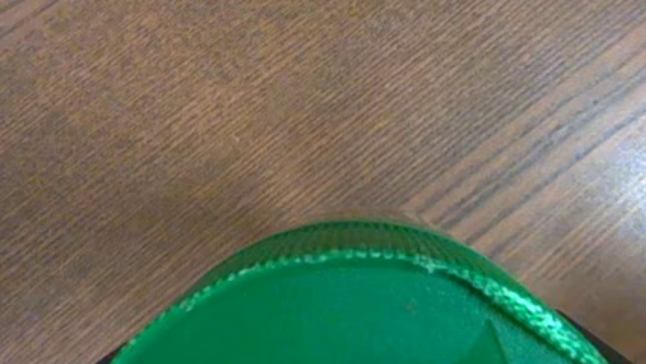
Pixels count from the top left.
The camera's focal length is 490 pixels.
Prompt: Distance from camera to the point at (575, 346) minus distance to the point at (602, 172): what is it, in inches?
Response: Roughly -4.2 inches

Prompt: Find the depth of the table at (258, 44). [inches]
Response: Roughly 7.4 inches

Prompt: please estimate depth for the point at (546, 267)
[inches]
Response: Roughly 7.3 inches

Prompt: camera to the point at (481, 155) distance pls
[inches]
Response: Roughly 7.3 inches

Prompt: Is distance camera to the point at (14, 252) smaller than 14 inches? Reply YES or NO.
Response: YES

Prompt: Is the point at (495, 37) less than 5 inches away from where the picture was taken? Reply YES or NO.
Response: NO

